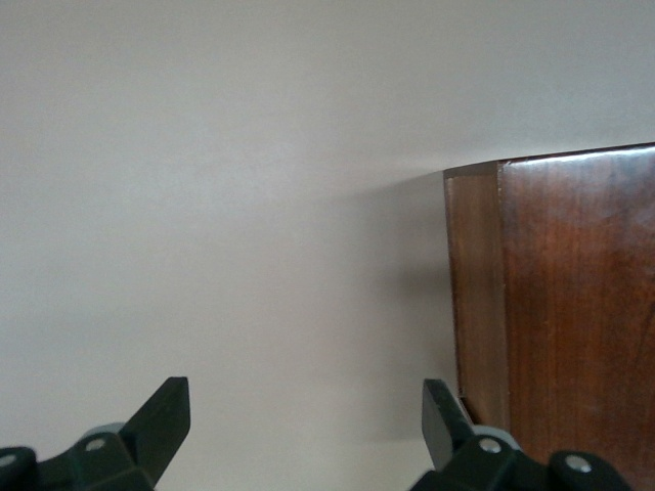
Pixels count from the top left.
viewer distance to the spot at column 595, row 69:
523 millimetres
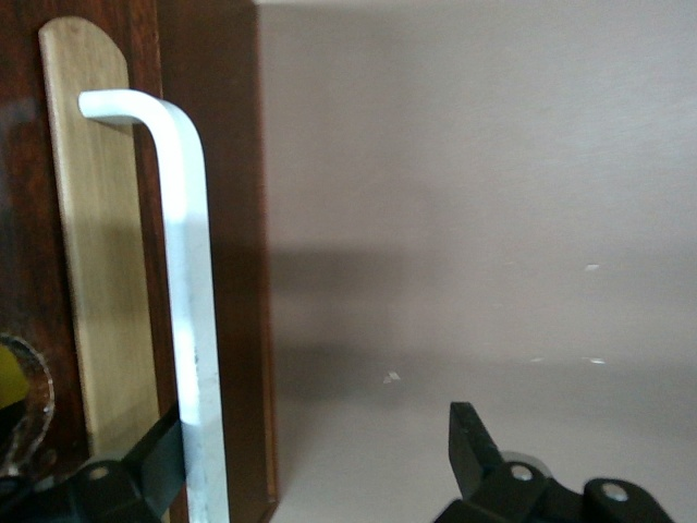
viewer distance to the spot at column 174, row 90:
184 millimetres
